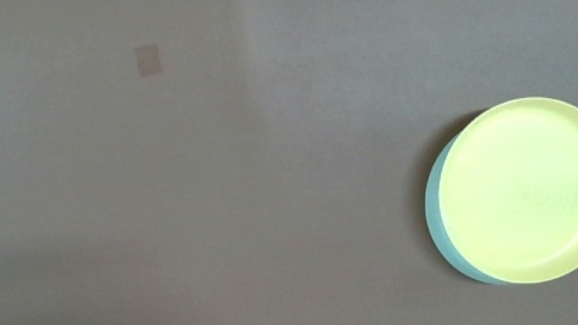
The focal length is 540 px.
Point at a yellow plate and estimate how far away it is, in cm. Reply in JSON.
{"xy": [531, 181], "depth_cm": 55.7}
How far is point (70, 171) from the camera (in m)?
0.56
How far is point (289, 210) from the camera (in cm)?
57.1
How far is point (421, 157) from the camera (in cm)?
56.7
